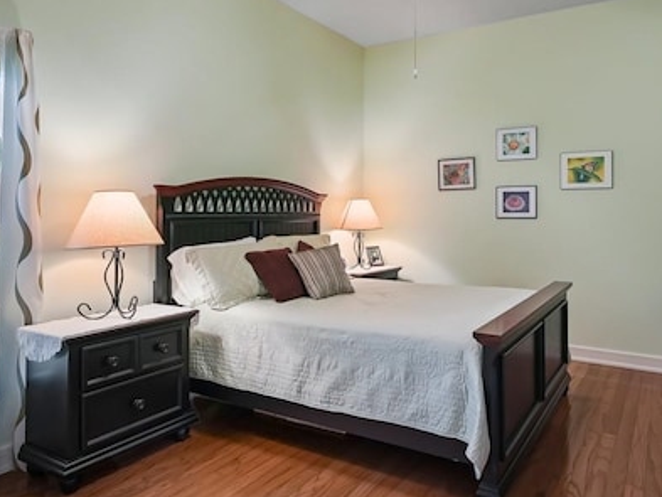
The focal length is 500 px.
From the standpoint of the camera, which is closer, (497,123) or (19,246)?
(19,246)

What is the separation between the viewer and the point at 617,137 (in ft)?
11.9

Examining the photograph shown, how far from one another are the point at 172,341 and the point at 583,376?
112 inches

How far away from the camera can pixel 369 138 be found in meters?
5.06

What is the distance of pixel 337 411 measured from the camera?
8.34 feet

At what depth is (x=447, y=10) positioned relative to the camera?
3938 mm

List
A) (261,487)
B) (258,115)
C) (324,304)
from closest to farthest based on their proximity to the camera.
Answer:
(261,487) < (324,304) < (258,115)

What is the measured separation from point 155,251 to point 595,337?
3.33 metres

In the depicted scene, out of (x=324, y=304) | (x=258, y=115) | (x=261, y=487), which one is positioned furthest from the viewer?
(x=258, y=115)

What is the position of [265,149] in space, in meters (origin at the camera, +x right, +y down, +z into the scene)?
(-0.50, -0.81, 4.06)

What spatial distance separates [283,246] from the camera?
11.9 ft

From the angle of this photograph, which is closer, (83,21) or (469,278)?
(83,21)

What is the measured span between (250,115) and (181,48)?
0.71 metres

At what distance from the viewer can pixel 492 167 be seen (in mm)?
4285

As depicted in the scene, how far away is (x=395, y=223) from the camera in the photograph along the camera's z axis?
16.3 ft

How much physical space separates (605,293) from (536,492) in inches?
84.7

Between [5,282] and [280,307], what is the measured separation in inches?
50.5

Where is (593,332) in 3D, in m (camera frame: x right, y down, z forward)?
(2.15, 0.69, 3.87)

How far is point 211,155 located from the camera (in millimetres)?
3651

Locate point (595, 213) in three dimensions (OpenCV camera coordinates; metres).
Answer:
(2.15, -0.28, 3.78)

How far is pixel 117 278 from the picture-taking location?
2.93m

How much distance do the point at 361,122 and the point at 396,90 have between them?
1.62 feet
